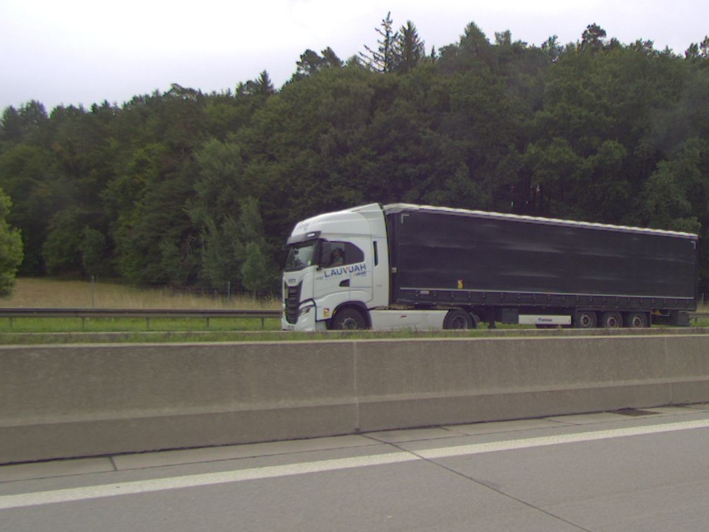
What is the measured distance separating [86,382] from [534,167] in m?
61.6

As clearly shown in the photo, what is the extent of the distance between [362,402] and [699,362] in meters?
5.73

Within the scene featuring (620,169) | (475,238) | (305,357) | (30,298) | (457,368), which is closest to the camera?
(305,357)

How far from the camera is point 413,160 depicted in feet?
260

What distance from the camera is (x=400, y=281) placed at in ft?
67.5

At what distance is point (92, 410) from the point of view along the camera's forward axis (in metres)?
6.44

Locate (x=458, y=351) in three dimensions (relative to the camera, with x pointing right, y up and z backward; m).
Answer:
(1.28, -1.00, -8.08)

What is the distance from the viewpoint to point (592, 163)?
66560mm

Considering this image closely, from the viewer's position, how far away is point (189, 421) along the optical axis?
673 cm

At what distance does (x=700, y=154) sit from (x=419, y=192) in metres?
29.2

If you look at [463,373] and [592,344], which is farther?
[592,344]

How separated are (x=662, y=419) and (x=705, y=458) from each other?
1980mm

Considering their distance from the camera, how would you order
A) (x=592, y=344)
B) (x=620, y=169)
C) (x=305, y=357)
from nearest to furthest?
(x=305, y=357) < (x=592, y=344) < (x=620, y=169)

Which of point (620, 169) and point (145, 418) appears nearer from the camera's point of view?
point (145, 418)

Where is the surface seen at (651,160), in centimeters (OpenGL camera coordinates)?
(2820, 967, -6151)

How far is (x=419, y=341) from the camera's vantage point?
789cm

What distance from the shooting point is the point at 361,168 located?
7299 centimetres

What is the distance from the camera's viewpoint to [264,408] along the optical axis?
6.98 m

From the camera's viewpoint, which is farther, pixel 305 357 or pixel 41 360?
pixel 305 357

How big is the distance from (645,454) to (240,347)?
4.10 meters

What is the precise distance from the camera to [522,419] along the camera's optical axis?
781 cm

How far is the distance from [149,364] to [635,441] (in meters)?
4.88

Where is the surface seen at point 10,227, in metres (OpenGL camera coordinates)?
(-16.23, 1.73, -33.95)
